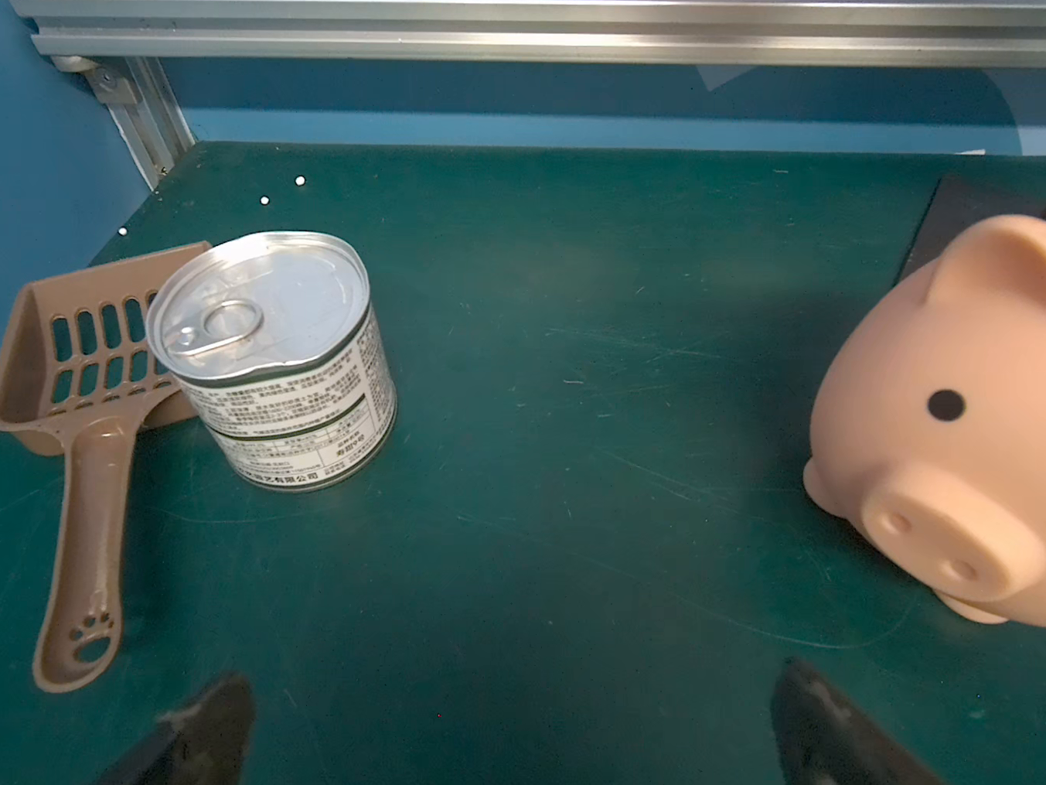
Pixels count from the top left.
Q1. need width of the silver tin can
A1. Maybe 6.6 cm.

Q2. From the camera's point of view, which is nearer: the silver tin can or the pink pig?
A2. The pink pig is nearer the lens.

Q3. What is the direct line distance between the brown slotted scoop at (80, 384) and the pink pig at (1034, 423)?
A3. It's about 33.3 cm.

